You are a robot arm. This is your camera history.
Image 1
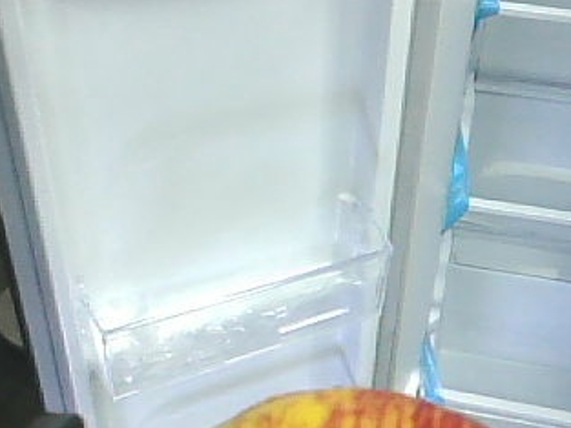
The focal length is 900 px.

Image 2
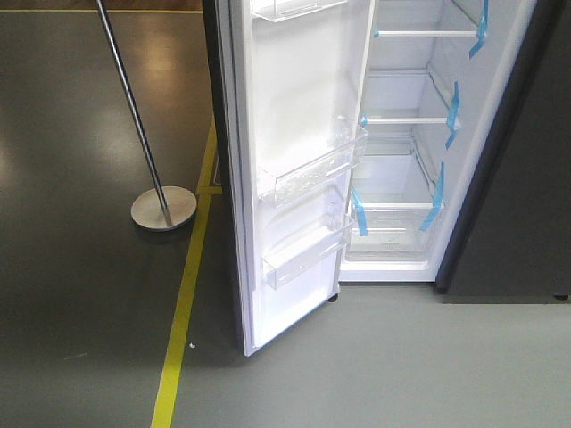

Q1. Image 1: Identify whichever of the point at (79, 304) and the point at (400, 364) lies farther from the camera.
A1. the point at (400, 364)

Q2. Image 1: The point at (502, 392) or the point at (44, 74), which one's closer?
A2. the point at (44, 74)

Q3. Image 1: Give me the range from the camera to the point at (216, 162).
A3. 0.742 m

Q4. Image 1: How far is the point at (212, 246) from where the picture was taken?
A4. 0.788 m

